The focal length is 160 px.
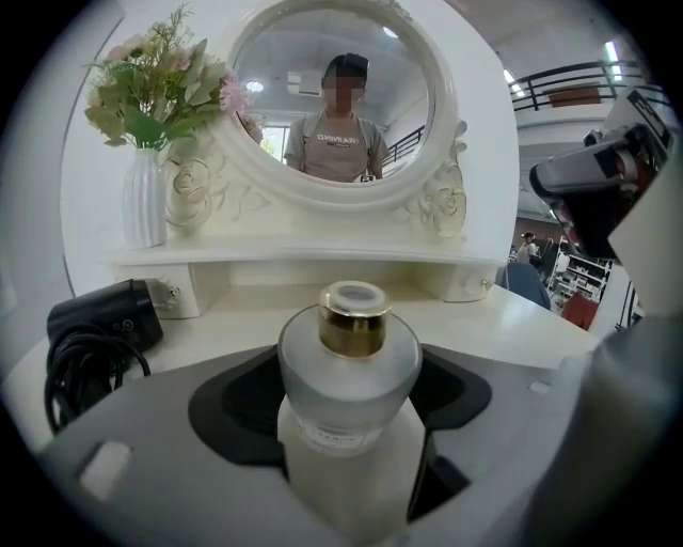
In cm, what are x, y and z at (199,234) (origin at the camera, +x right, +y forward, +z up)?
(-25.1, 21.8, 6.3)

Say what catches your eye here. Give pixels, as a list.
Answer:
- coiled cable (70,364)
- small container (351,375)

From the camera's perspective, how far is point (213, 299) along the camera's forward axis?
192mm

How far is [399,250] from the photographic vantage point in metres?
0.203

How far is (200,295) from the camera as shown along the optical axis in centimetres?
15.7

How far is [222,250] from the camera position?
146 millimetres

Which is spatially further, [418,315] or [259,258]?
[418,315]

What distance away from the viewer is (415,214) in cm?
31.1

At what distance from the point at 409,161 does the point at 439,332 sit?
12.53 inches

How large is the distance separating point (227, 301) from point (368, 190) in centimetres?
28.8

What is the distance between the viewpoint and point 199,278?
150mm

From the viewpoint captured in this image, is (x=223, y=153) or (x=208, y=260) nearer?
(x=208, y=260)

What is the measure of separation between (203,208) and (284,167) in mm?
152

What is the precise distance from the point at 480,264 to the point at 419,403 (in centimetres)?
24.8

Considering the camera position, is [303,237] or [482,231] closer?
[303,237]

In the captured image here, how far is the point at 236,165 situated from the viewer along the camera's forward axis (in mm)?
197

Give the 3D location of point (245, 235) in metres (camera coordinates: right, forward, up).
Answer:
(-0.169, 0.247, 0.061)

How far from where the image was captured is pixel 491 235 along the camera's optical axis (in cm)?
44.9
